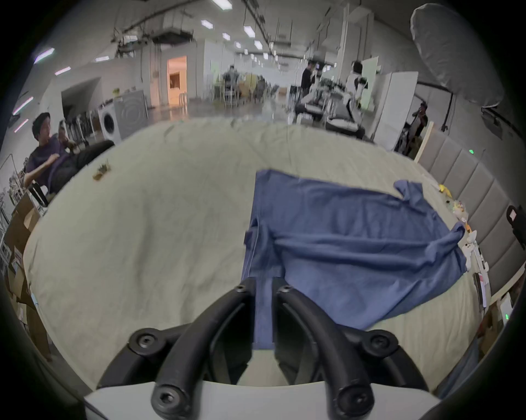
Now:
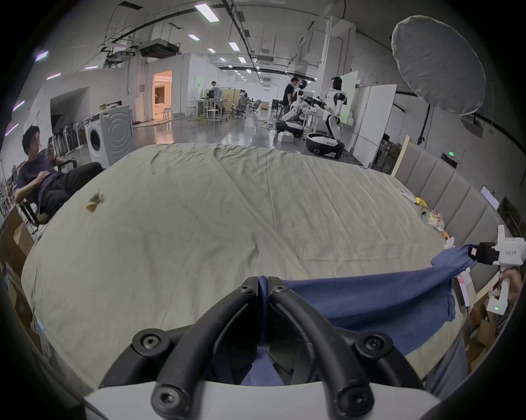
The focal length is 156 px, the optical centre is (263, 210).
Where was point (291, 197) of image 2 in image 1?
[315, 165]
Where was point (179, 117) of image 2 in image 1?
[195, 101]
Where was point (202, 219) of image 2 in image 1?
[213, 180]
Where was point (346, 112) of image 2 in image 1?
[367, 97]
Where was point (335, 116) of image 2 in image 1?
[356, 100]
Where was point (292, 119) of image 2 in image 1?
[312, 103]
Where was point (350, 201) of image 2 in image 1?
[377, 177]
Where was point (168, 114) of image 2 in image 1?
[184, 99]
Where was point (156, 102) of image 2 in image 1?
[171, 87]
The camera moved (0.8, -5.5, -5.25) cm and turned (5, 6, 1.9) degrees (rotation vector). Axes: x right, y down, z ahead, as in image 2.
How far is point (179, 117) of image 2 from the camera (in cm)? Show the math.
Same point in image 1: (195, 101)
Lens distortion: too large to triangulate
Depth ≈ 505.2 cm
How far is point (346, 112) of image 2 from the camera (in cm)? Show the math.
Same point in image 1: (367, 97)
Lens distortion: too large to triangulate
Depth ≈ 292.1 cm
